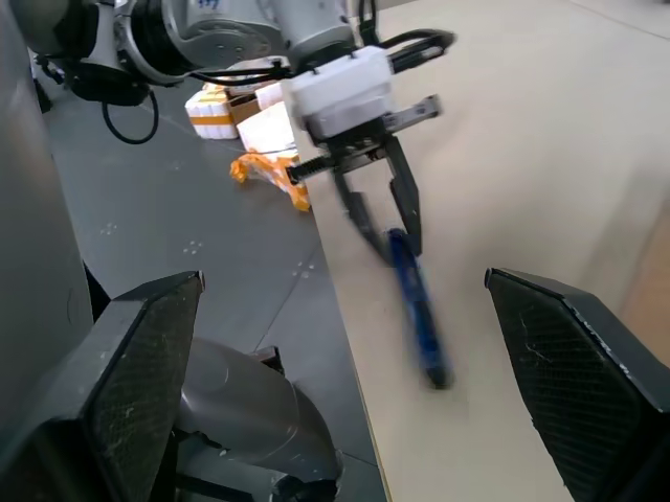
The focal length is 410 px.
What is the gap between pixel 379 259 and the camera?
10.63 inches

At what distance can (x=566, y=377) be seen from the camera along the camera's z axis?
0.235 ft

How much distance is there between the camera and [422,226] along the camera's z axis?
283mm

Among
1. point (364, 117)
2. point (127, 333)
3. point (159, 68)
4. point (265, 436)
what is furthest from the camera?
point (265, 436)

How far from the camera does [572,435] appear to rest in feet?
0.23

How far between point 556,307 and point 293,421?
1.445ft

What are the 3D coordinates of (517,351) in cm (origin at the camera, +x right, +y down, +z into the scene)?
(4.0, 2.3, 8.9)

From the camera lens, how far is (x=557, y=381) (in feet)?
0.24

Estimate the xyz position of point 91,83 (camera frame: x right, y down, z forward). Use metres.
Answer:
(-0.177, -0.122, 0.309)

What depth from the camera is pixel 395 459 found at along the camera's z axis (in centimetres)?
18.3

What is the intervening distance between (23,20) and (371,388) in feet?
1.03

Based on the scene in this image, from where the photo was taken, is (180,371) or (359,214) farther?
(359,214)

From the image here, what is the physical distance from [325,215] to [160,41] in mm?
168

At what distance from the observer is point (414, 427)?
192 mm

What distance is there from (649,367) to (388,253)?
210 mm

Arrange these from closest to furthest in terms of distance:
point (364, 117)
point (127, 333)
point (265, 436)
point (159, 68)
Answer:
1. point (127, 333)
2. point (364, 117)
3. point (159, 68)
4. point (265, 436)

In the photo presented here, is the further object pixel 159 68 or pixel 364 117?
pixel 159 68

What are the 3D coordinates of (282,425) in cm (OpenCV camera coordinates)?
(-5.0, 19.2, 44.8)

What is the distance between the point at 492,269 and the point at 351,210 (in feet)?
0.58

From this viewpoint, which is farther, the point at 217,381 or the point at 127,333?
the point at 217,381

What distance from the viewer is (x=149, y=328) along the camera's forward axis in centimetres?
7.2

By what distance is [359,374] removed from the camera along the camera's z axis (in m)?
0.22
